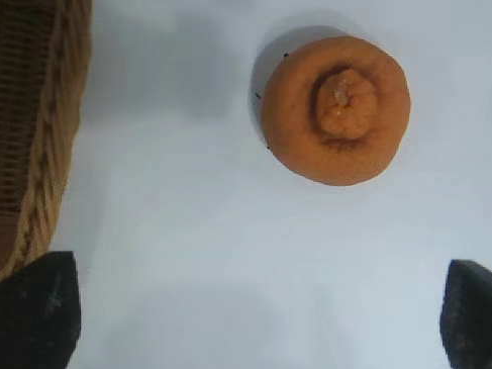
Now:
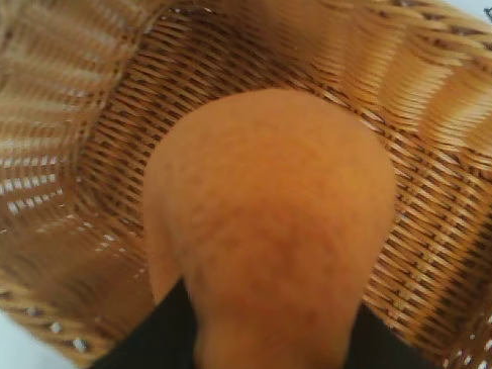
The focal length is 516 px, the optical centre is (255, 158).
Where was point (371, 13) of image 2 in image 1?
out of view
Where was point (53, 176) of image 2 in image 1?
out of view
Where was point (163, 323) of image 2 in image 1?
on the gripper
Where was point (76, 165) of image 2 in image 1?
out of view
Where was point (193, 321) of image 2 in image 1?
on the gripper
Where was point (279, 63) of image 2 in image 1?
out of view
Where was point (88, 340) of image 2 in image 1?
out of view
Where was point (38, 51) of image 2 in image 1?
out of view
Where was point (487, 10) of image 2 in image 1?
out of view
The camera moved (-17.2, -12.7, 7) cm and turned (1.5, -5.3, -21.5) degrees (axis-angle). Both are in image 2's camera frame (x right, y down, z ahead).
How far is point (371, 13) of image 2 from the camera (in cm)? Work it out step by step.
In image 1: out of view, so can't triangulate
Depth by eye ≈ 20.0 cm
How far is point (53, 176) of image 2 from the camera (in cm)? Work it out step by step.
In image 1: out of view, so can't triangulate
Depth by eye ≈ 27.8 cm
